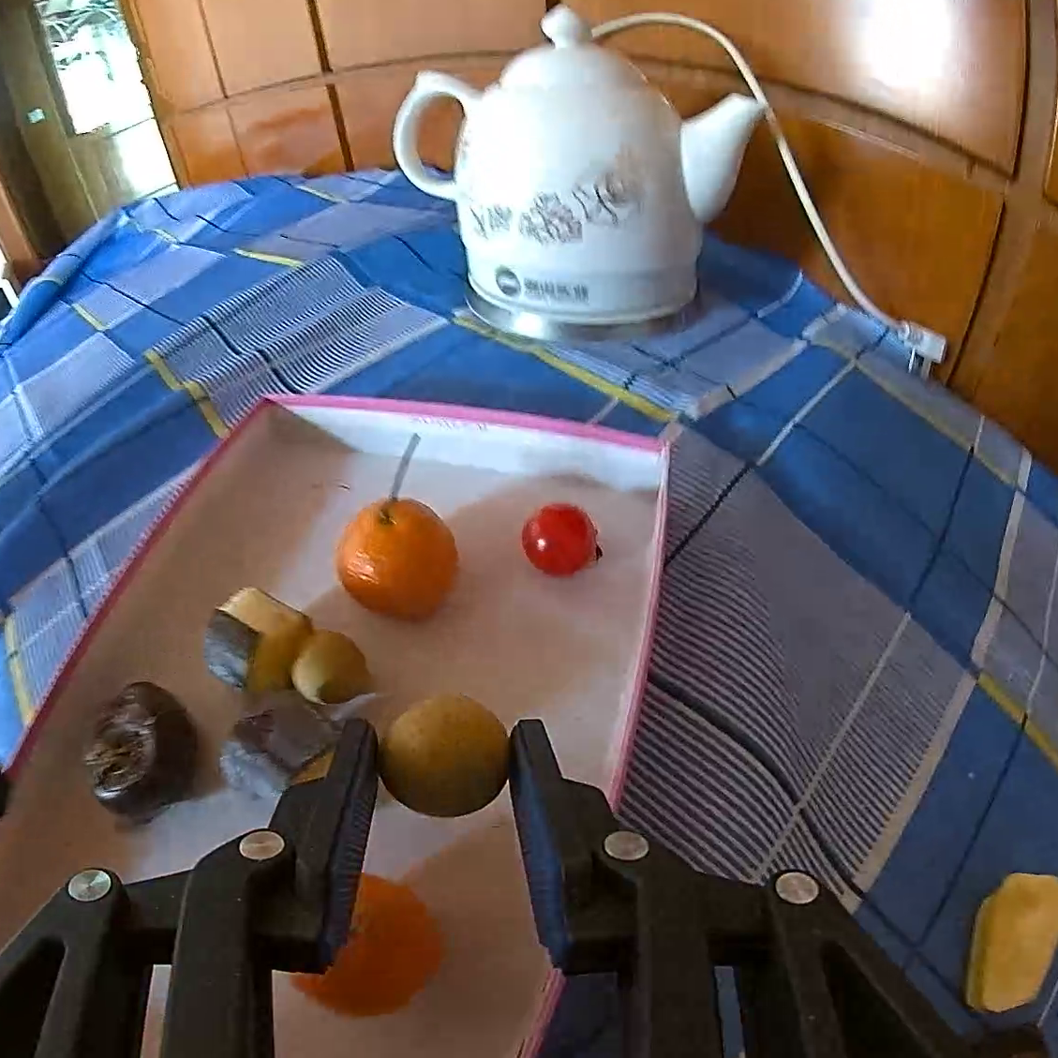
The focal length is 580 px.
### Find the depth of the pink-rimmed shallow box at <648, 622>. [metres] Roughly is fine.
approx. 0.16 metres

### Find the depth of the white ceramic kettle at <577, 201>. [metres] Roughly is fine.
approx. 0.24 metres

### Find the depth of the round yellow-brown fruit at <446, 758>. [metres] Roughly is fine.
approx. 0.11 metres

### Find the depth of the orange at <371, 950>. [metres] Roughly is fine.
approx. 0.11 metres

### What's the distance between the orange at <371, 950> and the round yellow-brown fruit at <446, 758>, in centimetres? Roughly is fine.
approx. 5 centimetres

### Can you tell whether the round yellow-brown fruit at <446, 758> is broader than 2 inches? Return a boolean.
false

